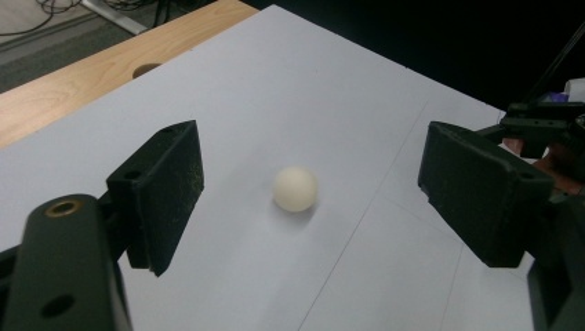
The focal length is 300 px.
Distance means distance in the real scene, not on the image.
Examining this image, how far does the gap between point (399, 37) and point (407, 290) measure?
1017 mm

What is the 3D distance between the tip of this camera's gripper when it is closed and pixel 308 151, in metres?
0.22

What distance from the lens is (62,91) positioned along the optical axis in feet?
1.16

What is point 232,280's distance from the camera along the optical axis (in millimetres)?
228

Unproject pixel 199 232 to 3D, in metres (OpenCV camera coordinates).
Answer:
(-0.077, 0.055, 0.248)

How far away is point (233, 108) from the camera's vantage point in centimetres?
34.6

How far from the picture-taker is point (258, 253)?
9.66 inches

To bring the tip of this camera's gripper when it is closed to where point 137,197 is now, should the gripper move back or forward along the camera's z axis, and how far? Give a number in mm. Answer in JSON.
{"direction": "back", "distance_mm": 38}

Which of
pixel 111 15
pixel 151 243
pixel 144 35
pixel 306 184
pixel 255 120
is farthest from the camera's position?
pixel 111 15

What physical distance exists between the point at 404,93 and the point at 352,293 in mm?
297

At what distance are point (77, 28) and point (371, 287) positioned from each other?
6.354 feet

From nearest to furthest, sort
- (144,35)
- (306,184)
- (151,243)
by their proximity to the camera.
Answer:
(151,243) < (306,184) < (144,35)

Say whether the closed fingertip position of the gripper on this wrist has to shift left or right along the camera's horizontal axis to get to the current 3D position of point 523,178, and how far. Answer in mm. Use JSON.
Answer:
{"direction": "right", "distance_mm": 49}

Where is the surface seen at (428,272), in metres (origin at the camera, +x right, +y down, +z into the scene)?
(0.118, 0.093, 0.258)

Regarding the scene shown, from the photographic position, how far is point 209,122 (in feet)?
1.07

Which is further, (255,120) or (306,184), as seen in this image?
(255,120)

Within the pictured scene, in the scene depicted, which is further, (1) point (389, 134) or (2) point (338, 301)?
(1) point (389, 134)

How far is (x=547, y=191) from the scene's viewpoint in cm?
6.8

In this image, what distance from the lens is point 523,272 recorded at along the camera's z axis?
0.896 feet

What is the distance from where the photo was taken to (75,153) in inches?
10.89

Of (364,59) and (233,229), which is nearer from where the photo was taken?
(233,229)

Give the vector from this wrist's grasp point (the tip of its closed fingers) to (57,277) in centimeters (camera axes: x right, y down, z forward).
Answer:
(-4.4, 2.3, -5.9)

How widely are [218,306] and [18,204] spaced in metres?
0.18

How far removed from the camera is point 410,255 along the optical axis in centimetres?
26.6

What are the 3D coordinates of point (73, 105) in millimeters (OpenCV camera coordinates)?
(-251, -69, 341)

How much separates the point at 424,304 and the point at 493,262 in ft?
0.63

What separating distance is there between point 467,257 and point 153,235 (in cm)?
28.6
